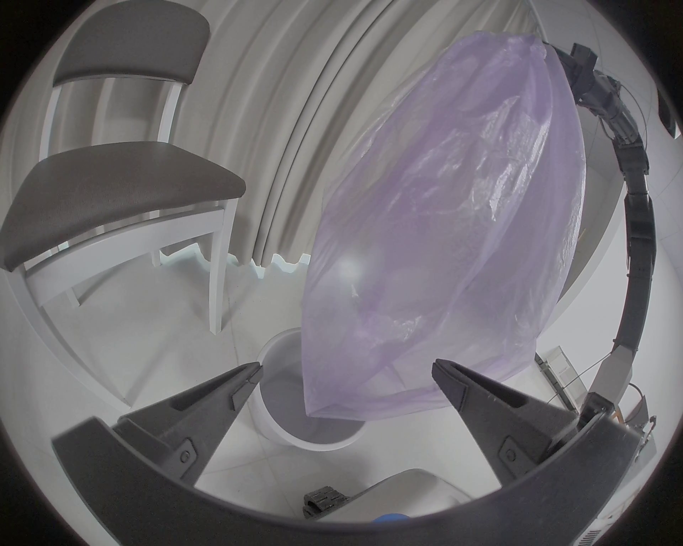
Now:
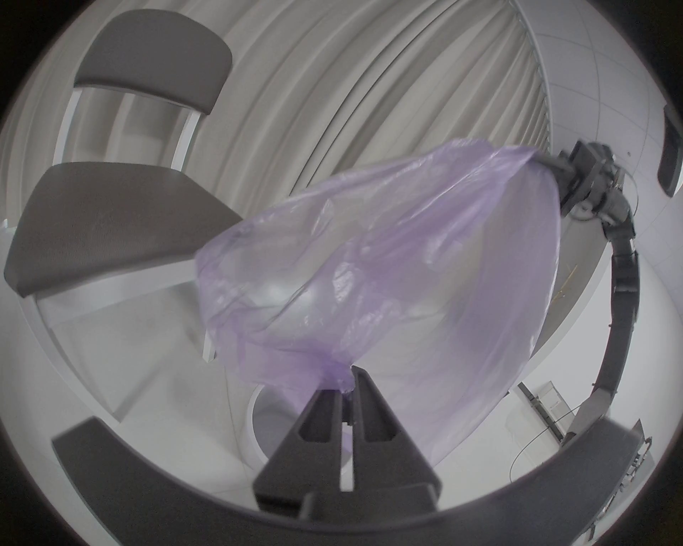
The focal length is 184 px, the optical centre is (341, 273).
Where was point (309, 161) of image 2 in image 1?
[301, 118]
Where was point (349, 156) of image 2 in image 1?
[343, 110]
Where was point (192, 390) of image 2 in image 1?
[201, 364]
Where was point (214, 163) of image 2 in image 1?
[202, 132]
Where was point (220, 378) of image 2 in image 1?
[229, 348]
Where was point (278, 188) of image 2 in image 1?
[270, 149]
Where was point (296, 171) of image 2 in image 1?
[288, 129]
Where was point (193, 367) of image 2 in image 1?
[201, 340]
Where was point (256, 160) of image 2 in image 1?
[245, 123]
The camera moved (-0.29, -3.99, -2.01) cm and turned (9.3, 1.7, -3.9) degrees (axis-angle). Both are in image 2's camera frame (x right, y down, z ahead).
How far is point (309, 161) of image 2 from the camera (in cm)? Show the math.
Match in image 1: (301, 118)
Lens distortion: too large to triangulate
Depth ~ 55.4 cm
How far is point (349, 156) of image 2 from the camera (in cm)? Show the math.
Match in image 1: (343, 110)
Lens distortion: too large to triangulate
Depth ~ 65.6 cm
